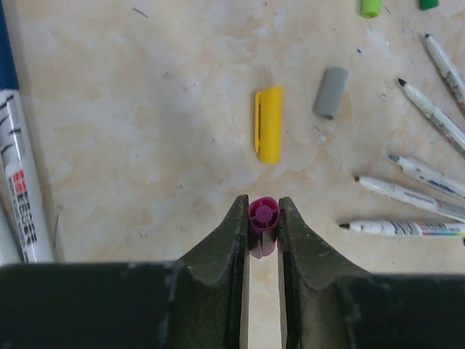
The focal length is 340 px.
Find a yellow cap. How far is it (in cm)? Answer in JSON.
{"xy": [268, 100], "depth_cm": 17.8}
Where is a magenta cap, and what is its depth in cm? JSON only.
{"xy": [264, 213], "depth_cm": 12.9}
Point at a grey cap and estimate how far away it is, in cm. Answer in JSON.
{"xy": [332, 87], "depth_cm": 19.7}
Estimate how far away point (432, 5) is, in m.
0.228
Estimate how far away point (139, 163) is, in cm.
16.0
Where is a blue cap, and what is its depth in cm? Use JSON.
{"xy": [0, 64], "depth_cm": 12.6}
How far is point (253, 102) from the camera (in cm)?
18.4
